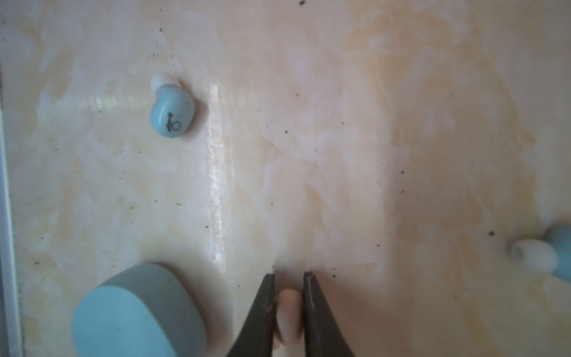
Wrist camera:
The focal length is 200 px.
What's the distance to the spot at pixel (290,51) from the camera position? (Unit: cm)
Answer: 9.2 cm.
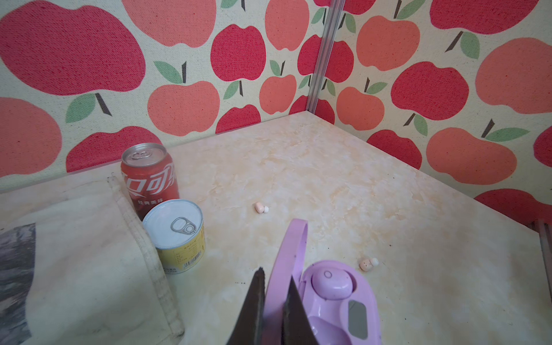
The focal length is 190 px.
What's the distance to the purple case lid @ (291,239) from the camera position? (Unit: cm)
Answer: 9.5 cm.
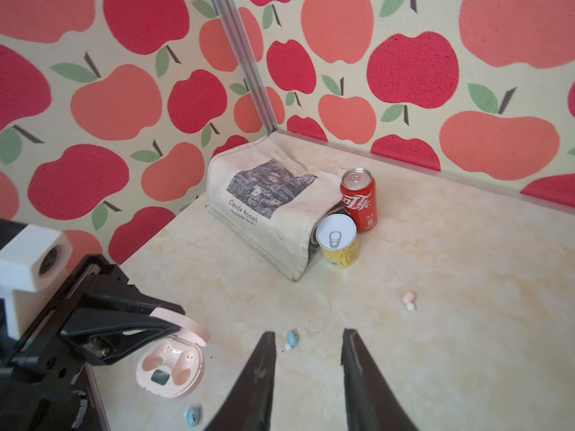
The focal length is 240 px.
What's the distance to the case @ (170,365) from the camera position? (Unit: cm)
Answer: 21.7 cm.
